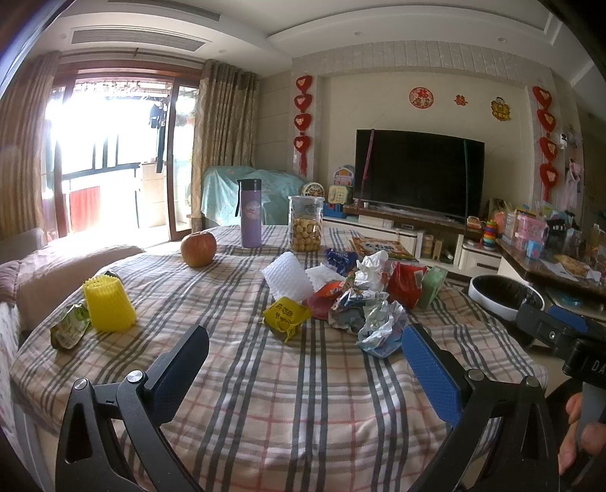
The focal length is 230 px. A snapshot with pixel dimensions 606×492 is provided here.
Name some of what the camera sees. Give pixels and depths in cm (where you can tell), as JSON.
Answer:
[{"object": "biscuit jar", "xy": [305, 223], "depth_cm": 62.5}, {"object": "yellow foam net", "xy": [108, 305]}, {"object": "sofa", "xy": [57, 273]}, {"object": "white foam net", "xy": [288, 278]}, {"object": "black liner", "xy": [506, 295], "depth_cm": 42.7}, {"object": "apple", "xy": [198, 248], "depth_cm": 49.7}]

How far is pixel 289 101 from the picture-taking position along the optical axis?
7.944 ft

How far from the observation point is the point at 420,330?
0.311 feet

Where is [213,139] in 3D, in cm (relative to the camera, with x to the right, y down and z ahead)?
(-107.0, -138.7, 226.9)

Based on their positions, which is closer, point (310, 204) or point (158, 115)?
point (310, 204)

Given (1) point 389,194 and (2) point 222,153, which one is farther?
(2) point 222,153

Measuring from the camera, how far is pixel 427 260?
1.772m

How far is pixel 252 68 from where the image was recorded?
2.191 m

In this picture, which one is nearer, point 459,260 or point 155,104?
point 459,260

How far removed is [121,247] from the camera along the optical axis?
951mm

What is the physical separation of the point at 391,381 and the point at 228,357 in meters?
0.191

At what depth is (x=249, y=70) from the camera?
223.5cm

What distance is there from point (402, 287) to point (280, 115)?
2.918m

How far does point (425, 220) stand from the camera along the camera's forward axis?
1732 mm

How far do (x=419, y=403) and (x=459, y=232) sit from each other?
1.814 m

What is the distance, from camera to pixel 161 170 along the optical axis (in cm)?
272.5

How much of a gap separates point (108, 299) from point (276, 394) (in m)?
0.261

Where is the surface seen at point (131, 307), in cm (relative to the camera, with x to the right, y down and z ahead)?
(-26.7, 7.3, 28.0)
